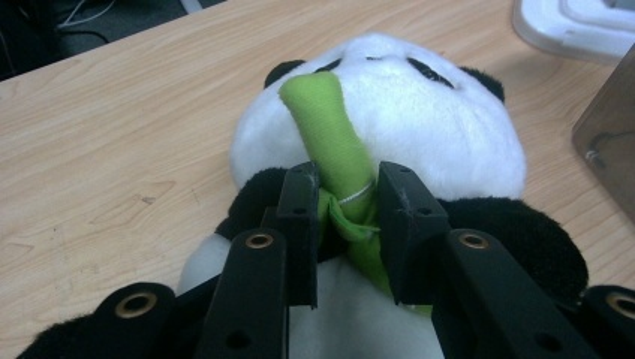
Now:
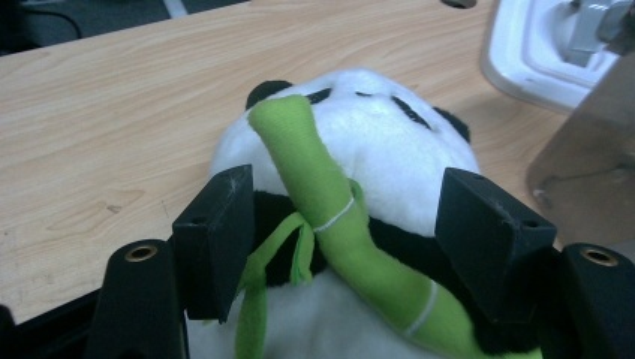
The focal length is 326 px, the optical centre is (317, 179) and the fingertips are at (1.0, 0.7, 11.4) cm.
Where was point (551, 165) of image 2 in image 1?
[600, 122]
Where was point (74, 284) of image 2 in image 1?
[117, 273]
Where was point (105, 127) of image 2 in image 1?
[135, 124]
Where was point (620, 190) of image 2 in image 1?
out of view
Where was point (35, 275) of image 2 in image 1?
[82, 267]
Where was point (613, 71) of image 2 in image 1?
out of view
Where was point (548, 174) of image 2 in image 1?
[597, 132]
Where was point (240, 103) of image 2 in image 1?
[261, 89]
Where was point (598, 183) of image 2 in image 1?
out of view
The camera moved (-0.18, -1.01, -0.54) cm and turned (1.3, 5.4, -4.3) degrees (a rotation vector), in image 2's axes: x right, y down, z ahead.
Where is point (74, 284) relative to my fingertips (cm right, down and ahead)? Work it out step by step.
In image 1: (117, 273)
Lens distortion: small
Without the rotation = (117, 273) rotated by (-1.3, -5.4, 4.3) degrees = (63, 270)
Shift in y = 270 − 284 = -14 px
Pixels from centre = 270 − 179 = 91 px
Depth = (focal length × move down − pixels from centre × move ahead) ÷ shift = (326 × (-1.01) − 91 × (-0.54)) ÷ (-14) = (-329.26 − (-49.14)) ÷ (-14) = -280.12 ÷ (-14) = 20.0 cm
Right of the camera ≈ -15.1 cm
Down from the camera ≈ 6.5 cm
Offset = (right, down, depth) − fingertips = (-15.1, 6.5, 20.0) − (1.0, 0.7, 11.4) = (-16.1, 5.8, 8.6) cm
If I closed now, would that point be between the fingertips? no
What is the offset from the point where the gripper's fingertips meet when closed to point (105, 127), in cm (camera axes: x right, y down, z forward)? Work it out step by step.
In image 1: (135, 124)
Lens distortion: small
Without the rotation = (135, 124) rotated by (-1.3, -5.4, 4.3) degrees = (98, 113)
Shift in y = 113 − 127 = -14 px
Pixels from centre = 113 − 179 = -66 px
Depth = (focal length × move down − pixels from centre × move ahead) ÷ shift = (326 × (-1.01) − (-66) × (-0.54)) ÷ (-14) = (-329.26 − 35.64) ÷ (-14) = -364.9 ÷ (-14) = 26.1 cm
Right of the camera = (x − centre x) × depth ÷ focal length = (105 − 317) × 26.1 ÷ 326 = -17.0 cm
Down from the camera = (y − centre y) × depth ÷ focal length = (127 − 179) × 26.1 ÷ 326 = -4.2 cm
Offset = (right, down, depth) − fingertips = (-17.0, -4.2, 26.1) − (1.0, 0.7, 11.4) = (-18.0, -4.9, 14.7) cm
If I closed now, would that point be between the fingertips? no
